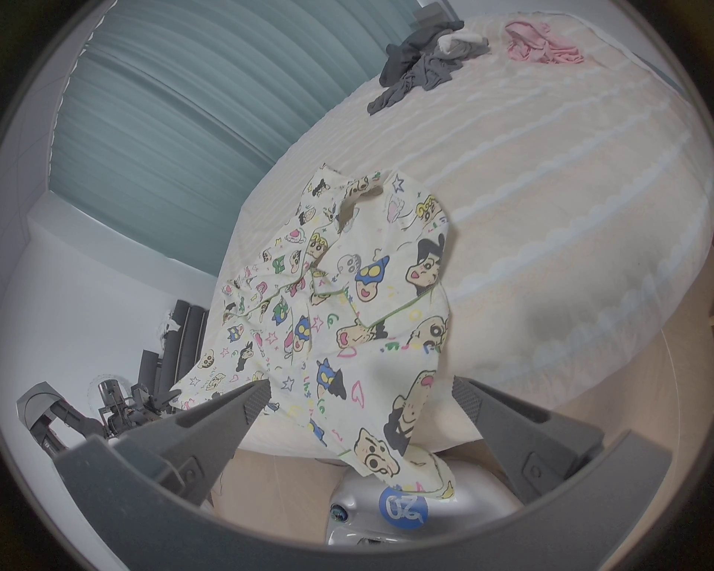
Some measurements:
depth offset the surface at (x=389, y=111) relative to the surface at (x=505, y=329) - 10.8 inches
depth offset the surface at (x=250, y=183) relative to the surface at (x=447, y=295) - 48.9 inches
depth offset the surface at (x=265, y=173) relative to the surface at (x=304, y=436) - 45.7 inches
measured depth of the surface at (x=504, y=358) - 4.6 inches
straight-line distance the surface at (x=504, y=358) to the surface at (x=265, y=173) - 71.2 inches
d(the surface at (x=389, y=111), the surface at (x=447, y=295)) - 20.6 inches
